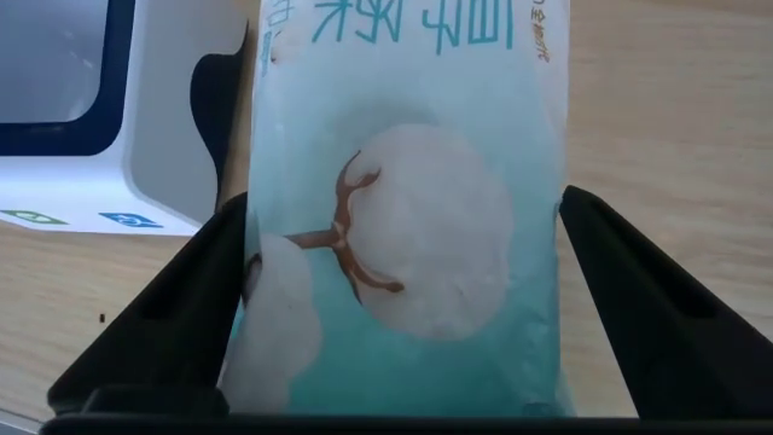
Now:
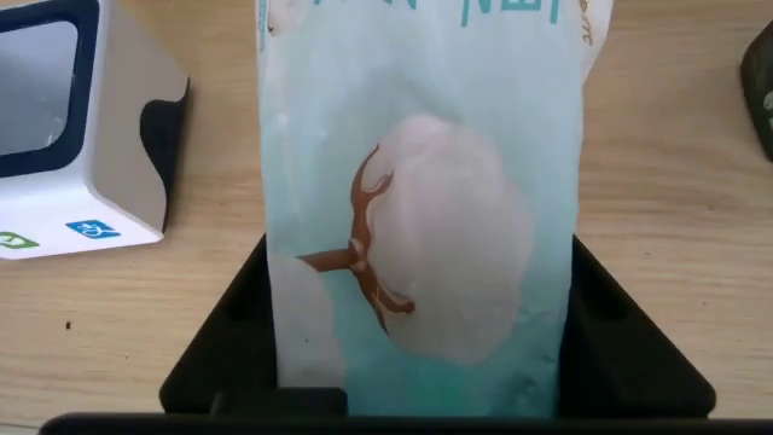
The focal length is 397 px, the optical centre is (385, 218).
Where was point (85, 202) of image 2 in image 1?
[122, 196]
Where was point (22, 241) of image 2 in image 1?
[48, 219]
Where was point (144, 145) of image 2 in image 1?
[193, 114]
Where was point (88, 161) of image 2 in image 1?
[128, 147]
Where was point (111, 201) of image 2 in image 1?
[154, 196]
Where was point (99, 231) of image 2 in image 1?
[138, 222]
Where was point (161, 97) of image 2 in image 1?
[215, 51]
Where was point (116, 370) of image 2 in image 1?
hidden
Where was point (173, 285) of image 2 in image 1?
hidden
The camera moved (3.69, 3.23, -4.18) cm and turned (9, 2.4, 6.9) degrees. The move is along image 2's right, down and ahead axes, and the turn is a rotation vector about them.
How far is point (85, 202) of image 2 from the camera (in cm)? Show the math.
In image 1: (122, 196)
Lens distortion: small
With the camera's turn undone = (122, 196) rotated by (-9, -2.4, -6.9) degrees = (98, 293)
Disparity in y = 293 - 202 = 91 px
Pixels from centre = 293 - 218 = 75 px
Depth = (focal length * move down - pixels from centre * move ahead) / disparity = (397 * 3.23 - 75 * (-4.18)) / 91 = (1282.31 - (-313.5)) / 91 = 1595.81 / 91 = 17.5 cm
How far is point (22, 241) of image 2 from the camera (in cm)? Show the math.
In image 1: (48, 219)
Lens distortion: small
With the camera's turn undone = (48, 219) rotated by (-9, -2.4, -6.9) degrees = (17, 327)
Disparity in y = 327 - 241 = 86 px
Pixels from centre = 327 - 218 = 109 px
Depth = (focal length * move down - pixels from centre * move ahead) / disparity = (397 * 3.23 - 109 * (-4.18)) / 86 = (1282.31 - (-455.62)) / 86 = 1737.93 / 86 = 20.2 cm
